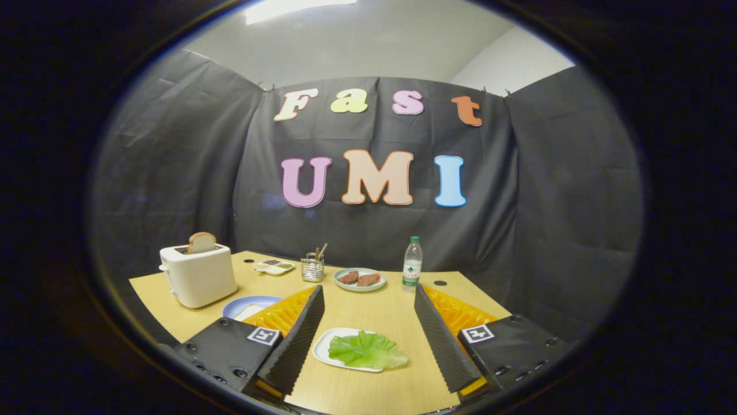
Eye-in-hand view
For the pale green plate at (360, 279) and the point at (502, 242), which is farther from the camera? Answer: the point at (502, 242)
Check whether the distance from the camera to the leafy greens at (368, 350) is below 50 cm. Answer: yes
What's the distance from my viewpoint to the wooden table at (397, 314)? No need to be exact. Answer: 48 cm
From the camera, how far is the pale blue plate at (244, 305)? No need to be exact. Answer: 37 cm
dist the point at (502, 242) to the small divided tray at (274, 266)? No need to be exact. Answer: 122 cm
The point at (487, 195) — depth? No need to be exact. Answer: 91 cm
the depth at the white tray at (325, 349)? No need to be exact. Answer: 29 cm
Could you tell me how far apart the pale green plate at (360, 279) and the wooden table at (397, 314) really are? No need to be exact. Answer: 26 cm
